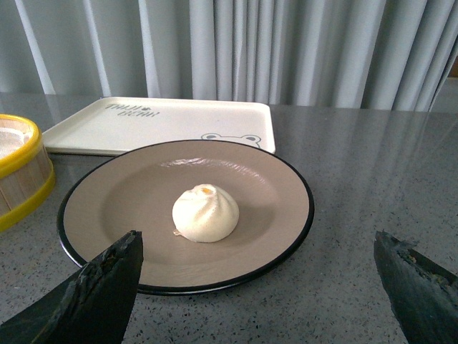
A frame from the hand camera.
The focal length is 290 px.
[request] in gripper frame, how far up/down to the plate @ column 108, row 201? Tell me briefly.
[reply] Move the gripper 8.9 cm down.
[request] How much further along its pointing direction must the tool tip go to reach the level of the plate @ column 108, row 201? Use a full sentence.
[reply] The axial distance from the jaws to the plate @ column 108, row 201 is 14.8 cm.
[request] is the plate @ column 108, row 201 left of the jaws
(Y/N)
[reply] Y.
